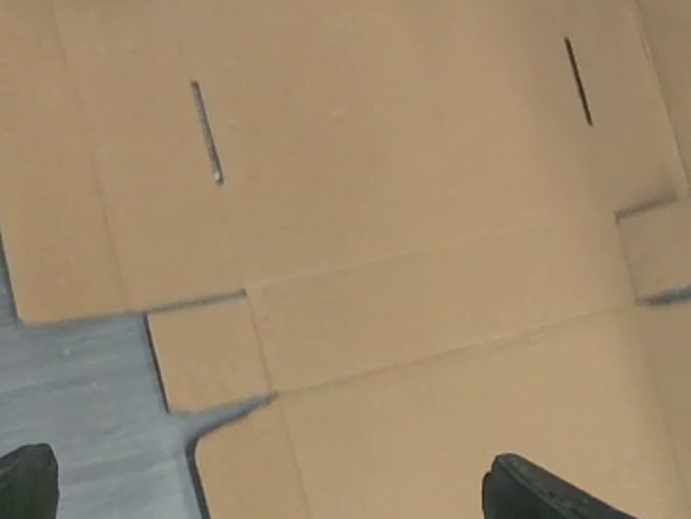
fingertip plane to the box at x=395, y=153:
0.303m
the box at x=395, y=153 side relative to gripper (left/right):
Right
